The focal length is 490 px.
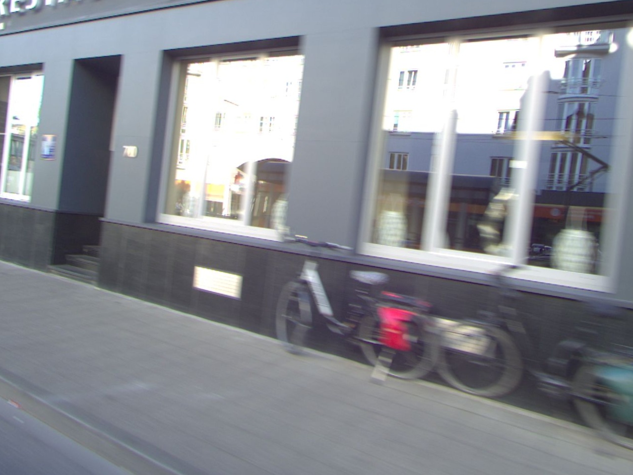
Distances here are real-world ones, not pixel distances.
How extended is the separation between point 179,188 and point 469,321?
5082mm

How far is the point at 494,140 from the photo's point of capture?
10459mm

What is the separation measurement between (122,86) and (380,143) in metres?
4.05

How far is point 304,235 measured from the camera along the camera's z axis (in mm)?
5421

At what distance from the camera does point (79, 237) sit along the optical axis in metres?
8.33

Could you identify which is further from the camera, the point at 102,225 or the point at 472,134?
the point at 472,134

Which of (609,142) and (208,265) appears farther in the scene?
(609,142)

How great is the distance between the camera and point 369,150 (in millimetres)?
5260

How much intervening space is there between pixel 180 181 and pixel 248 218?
2.05m

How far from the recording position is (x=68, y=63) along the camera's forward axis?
7944mm

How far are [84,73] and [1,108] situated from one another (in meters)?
2.96

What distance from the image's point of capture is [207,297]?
6.09 meters

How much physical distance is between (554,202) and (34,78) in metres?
15.6

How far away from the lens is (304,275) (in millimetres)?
5044

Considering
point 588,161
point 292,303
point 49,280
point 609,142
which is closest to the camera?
point 292,303

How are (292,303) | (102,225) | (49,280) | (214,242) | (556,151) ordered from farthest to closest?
1. (556,151)
2. (102,225)
3. (49,280)
4. (214,242)
5. (292,303)

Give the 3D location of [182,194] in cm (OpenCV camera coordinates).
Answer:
(-222, -68, 819)

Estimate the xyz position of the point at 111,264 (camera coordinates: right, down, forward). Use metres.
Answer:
(-2.97, 0.37, 7.16)

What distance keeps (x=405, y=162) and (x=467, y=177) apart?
13.3ft

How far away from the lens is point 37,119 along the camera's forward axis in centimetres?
833

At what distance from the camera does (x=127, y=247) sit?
6.94m

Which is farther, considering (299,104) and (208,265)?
(208,265)

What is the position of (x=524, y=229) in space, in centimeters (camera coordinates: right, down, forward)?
(193, -8, 453)
